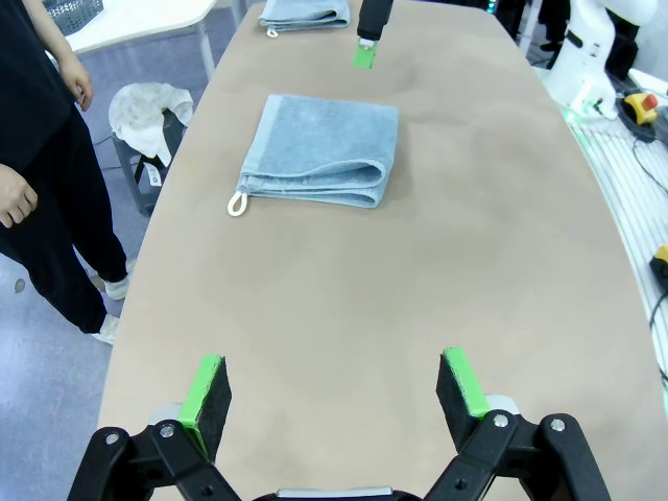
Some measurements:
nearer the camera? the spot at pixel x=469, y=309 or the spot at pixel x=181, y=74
the spot at pixel x=469, y=309
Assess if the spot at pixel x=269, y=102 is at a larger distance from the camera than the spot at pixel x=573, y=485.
yes
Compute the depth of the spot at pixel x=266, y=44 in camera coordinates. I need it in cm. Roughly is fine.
65 cm
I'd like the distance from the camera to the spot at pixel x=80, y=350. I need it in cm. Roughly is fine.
123 cm
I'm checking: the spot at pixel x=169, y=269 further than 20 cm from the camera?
yes
